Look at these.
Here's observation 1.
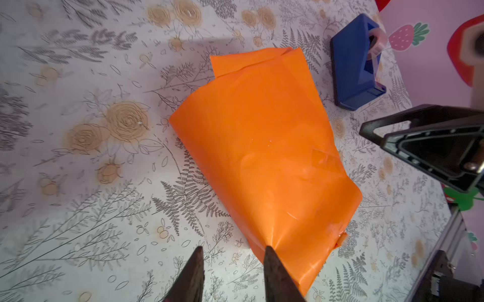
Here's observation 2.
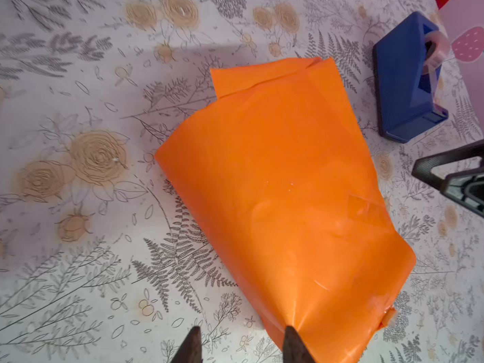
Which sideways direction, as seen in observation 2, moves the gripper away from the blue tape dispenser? left
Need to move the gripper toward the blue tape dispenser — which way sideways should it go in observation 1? right
